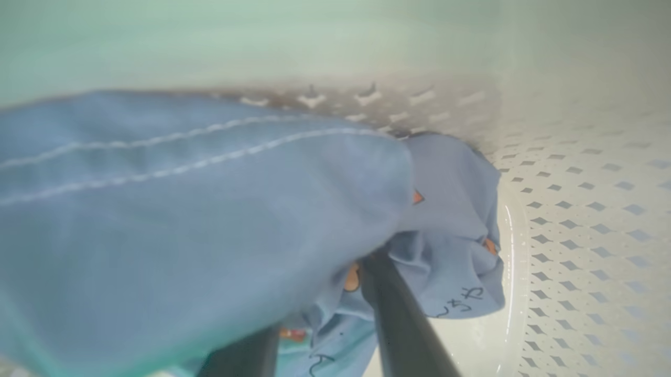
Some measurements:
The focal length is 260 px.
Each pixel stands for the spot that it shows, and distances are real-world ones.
Please determine how far apart the spot at pixel <569, 353> and the spot at pixel <495, 339> are. Answer in a sentence. -> I'd say 46 mm.
please estimate depth for the spot at pixel <523, 337>
Tell me briefly. -> Looks like 180 mm.
Which of these two is further from the camera: the spot at pixel <569, 353>, the spot at pixel <615, 237>? Answer in a sentence. -> I'd go with the spot at pixel <569, 353>.
Verify: the spot at pixel <495, 339> has smaller depth from the camera than the spot at pixel <588, 344>. Yes or no? -> no
Using depth, how far is the spot at pixel <588, 344> from the spot at pixel <585, 354>? Tell me briefly. -> Somewhere around 6 mm.
